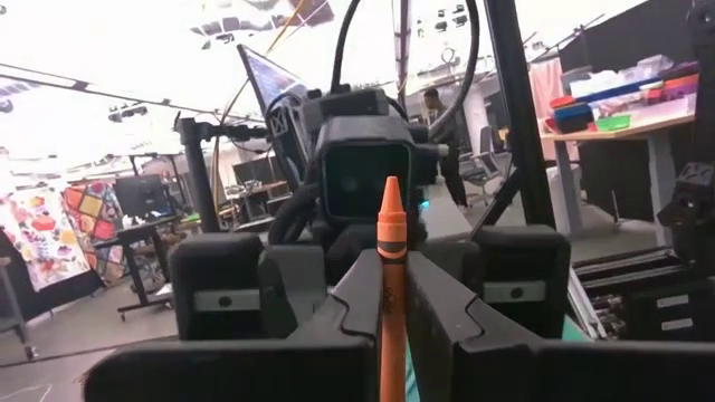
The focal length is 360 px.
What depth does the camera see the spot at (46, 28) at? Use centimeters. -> Approx. 302 centimetres.
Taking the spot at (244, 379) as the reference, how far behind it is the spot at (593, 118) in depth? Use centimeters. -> Approx. 200 centimetres.
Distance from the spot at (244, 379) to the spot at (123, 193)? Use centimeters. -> Approx. 438 centimetres.
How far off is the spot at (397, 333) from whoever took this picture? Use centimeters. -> Approx. 10 centimetres.
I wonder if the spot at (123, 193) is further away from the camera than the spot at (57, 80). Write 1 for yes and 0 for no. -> 1
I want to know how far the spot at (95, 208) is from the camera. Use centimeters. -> Approx. 468 centimetres.
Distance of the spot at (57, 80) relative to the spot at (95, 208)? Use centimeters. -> Approx. 205 centimetres.
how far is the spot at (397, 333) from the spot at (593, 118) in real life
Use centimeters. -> Approx. 239 centimetres.
